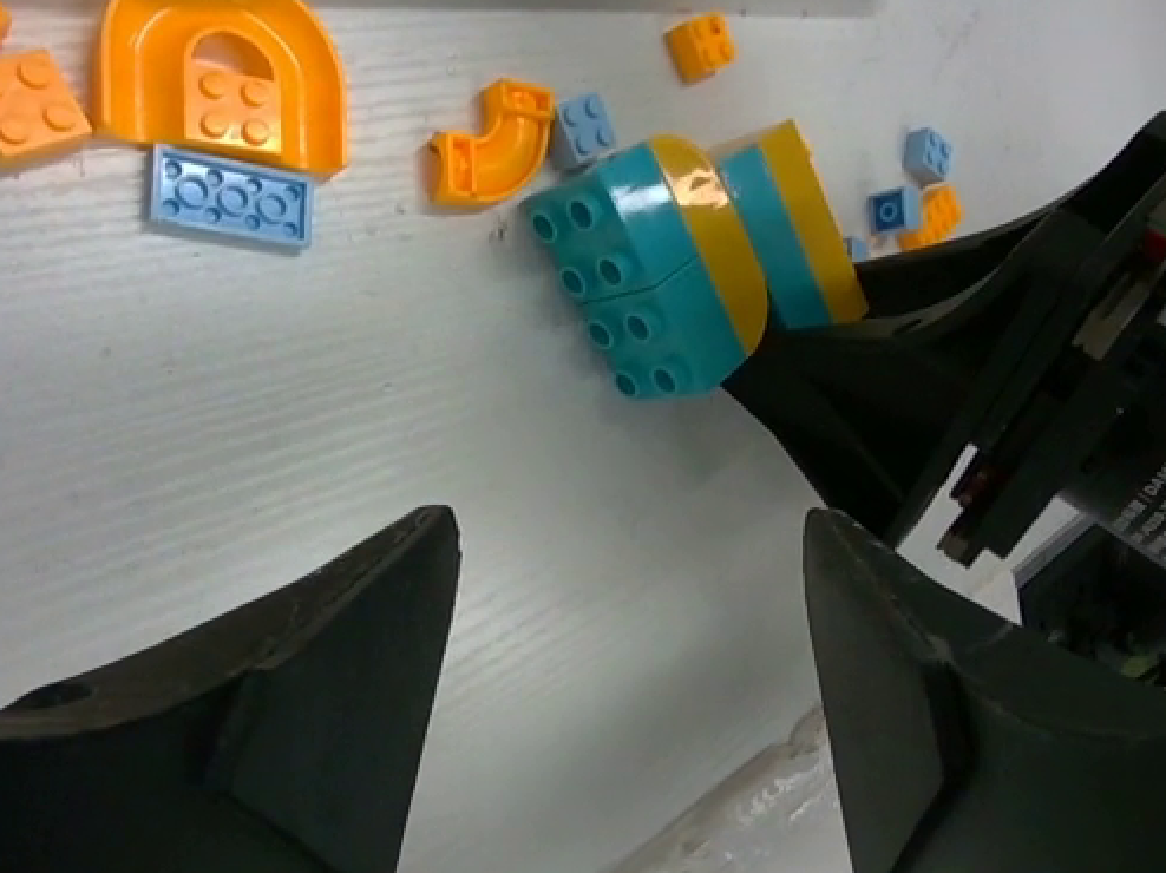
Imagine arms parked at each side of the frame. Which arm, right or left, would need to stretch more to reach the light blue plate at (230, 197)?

right

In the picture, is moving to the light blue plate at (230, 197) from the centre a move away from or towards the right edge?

away from

